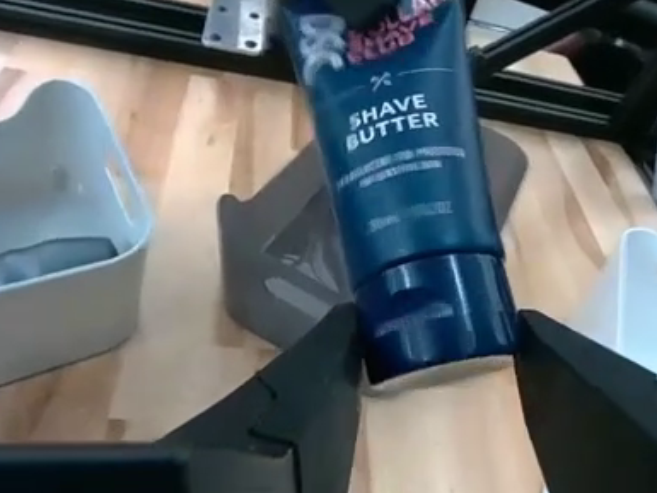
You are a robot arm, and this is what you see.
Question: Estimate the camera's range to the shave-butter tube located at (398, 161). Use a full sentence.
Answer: Looking through the camera, the shave-butter tube located at (398, 161) is about 10.4 centimeters away.

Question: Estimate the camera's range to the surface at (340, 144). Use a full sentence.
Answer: Looking through the camera, the surface at (340, 144) is about 11.2 centimeters away.

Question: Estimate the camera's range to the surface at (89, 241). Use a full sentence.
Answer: Looking through the camera, the surface at (89, 241) is about 29.6 centimeters away.

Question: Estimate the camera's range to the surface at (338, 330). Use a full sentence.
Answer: Looking through the camera, the surface at (338, 330) is about 9.4 centimeters away.

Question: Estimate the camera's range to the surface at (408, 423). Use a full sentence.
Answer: Looking through the camera, the surface at (408, 423) is about 31.1 centimeters away.

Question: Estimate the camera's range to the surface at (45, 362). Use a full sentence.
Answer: Looking through the camera, the surface at (45, 362) is about 28.5 centimeters away.

